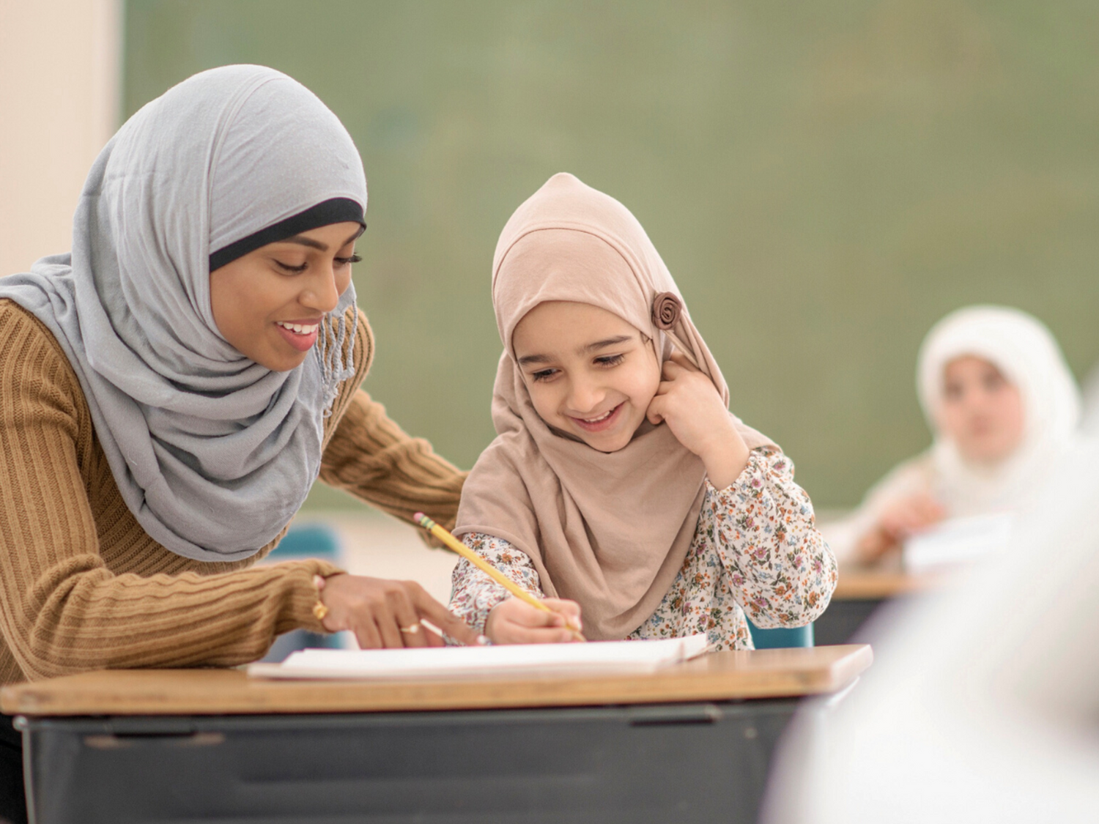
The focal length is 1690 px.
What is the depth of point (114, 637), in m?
1.251
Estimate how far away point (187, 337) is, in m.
1.499
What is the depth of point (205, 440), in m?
1.513
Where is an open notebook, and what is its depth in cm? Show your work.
Location: (483, 661)
Edges: (248, 670), (703, 650)
Size in pixels = sqrt((703 - 248)^2 + (670 - 650)^2) = 455 px
Actual size ≈ 31.1 cm
Distance from the camera = focal length * actual size / size in pixels = 1690 * 31.1 / 455 = 115.5 cm
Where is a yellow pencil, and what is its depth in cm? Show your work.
Location: (485, 567)
Edges: (415, 514), (586, 639)
Size in pixels = sqrt((586 - 415)^2 + (639 - 514)^2) = 212 px
Actual size ≈ 16.5 cm
Distance from the camera = focal length * actual size / size in pixels = 1690 * 16.5 / 212 = 131.5 cm
